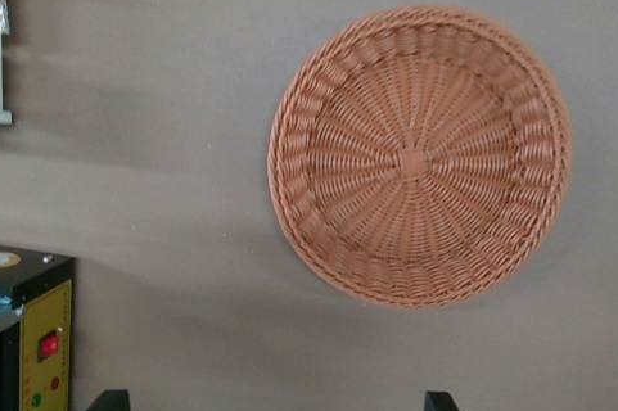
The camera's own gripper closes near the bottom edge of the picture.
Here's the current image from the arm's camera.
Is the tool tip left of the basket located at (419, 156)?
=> yes
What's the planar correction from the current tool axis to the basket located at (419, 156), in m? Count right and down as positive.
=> (0.120, -0.078)
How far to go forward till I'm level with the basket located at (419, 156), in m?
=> 0.374
